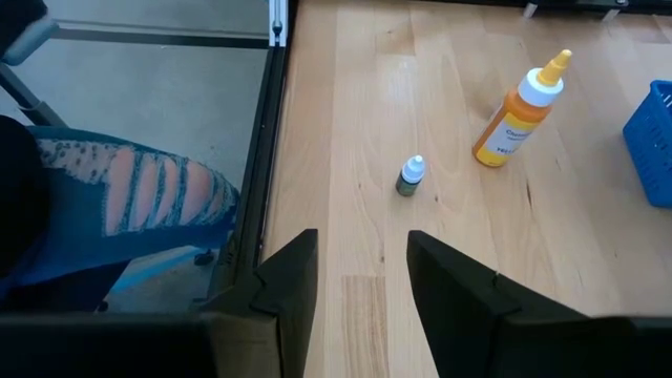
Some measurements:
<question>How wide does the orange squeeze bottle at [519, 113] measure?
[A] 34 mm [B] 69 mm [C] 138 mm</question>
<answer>A</answer>
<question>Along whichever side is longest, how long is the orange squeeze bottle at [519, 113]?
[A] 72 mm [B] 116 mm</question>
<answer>B</answer>
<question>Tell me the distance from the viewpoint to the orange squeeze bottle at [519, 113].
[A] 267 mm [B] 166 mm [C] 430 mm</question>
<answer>A</answer>
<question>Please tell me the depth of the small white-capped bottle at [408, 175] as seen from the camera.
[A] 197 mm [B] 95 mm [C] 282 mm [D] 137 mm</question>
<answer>C</answer>
